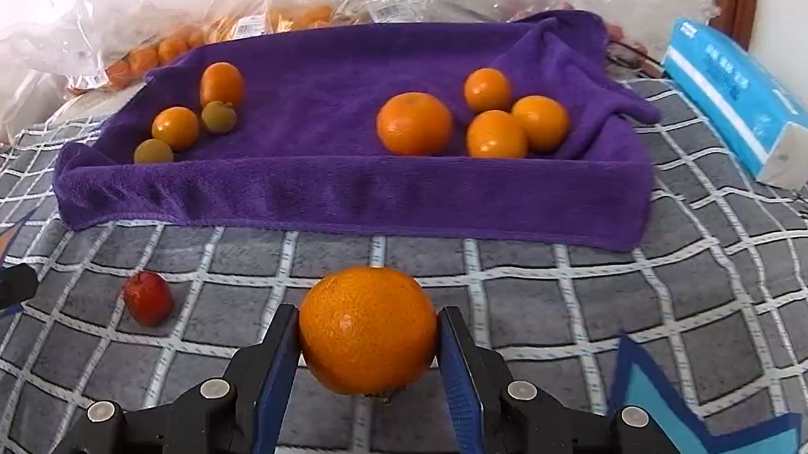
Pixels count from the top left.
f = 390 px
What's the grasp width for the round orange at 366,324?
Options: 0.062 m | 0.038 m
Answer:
0.038 m
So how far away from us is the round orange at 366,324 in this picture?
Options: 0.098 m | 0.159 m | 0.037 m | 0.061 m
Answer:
0.098 m
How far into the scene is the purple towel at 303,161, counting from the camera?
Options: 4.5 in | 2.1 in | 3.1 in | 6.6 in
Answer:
6.6 in
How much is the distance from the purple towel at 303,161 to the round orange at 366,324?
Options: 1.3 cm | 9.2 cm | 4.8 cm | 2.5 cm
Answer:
9.2 cm
